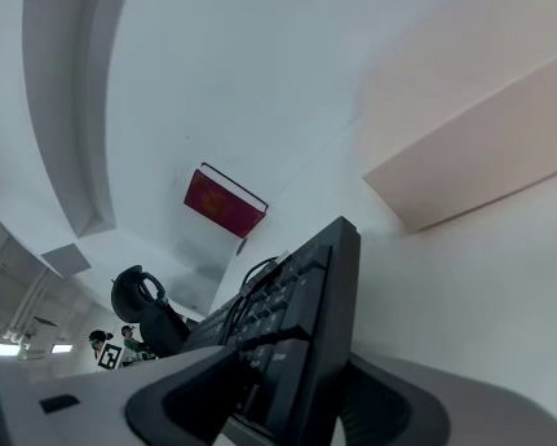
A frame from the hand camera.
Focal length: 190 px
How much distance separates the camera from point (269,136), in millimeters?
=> The camera is 421 mm from point (269,136).
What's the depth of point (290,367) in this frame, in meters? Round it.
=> Its depth is about 0.07 m.
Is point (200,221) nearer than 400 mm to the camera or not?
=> Nope
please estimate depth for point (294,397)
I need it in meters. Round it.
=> Somewhere near 0.06 m.
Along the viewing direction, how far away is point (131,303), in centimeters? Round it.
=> 50 cm from the camera.
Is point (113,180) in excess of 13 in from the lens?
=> Yep
